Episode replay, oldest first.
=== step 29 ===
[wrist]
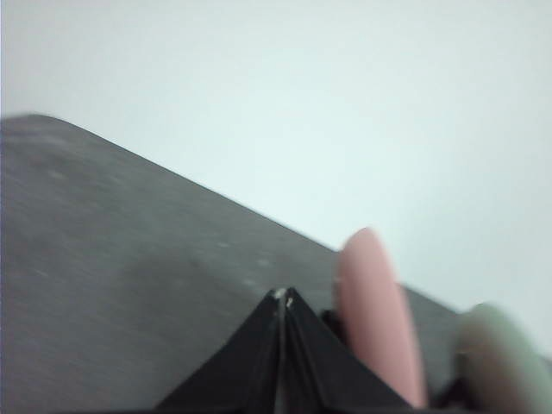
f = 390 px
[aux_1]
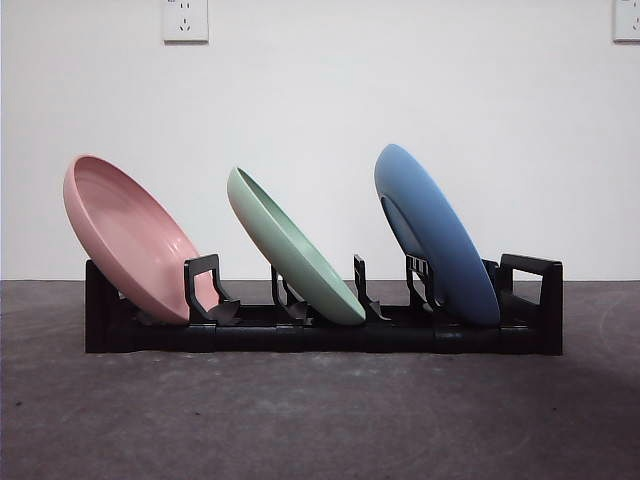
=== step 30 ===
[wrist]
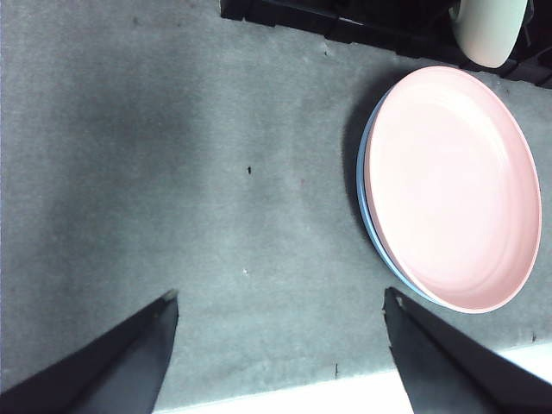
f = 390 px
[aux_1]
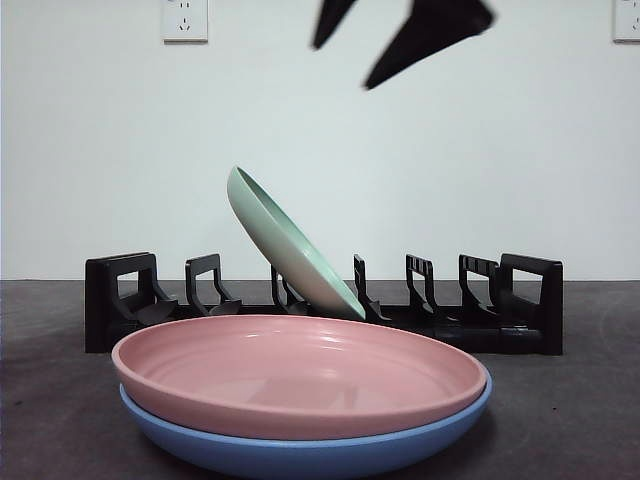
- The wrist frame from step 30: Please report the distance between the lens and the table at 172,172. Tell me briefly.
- Somewhere near 25.9 cm.
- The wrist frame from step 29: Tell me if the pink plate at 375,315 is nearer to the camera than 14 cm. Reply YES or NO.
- NO
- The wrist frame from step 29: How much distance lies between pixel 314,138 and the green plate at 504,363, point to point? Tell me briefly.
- Somewhere around 48.4 cm.
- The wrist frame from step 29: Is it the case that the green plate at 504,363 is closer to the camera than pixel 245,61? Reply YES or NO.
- YES
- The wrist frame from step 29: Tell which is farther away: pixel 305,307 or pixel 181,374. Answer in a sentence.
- Pixel 181,374 sits farther back.
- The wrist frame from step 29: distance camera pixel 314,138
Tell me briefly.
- Approximately 70.7 cm.
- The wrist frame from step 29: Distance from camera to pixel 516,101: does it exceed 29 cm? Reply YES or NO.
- YES
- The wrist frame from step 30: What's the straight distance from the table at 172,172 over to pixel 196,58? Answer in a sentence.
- My estimate is 8.5 cm.
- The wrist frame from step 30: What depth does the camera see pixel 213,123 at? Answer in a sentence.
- The depth is 27.5 cm.
